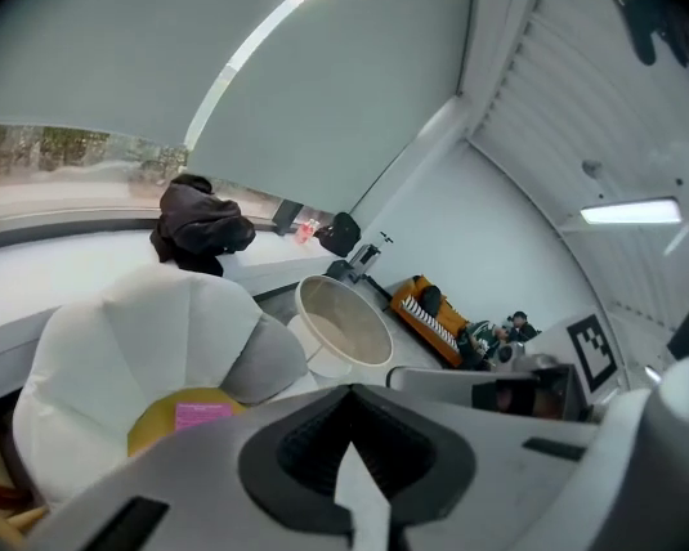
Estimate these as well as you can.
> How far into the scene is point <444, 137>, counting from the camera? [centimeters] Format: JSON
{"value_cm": 168.2}
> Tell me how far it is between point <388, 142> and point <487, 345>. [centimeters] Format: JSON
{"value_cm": 263.2}
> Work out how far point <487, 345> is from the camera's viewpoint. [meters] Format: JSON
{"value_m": 2.135}
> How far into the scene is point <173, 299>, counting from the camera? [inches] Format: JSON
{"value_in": 16.8}
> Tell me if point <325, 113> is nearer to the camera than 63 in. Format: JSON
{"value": true}
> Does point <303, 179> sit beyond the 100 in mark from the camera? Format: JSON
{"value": false}
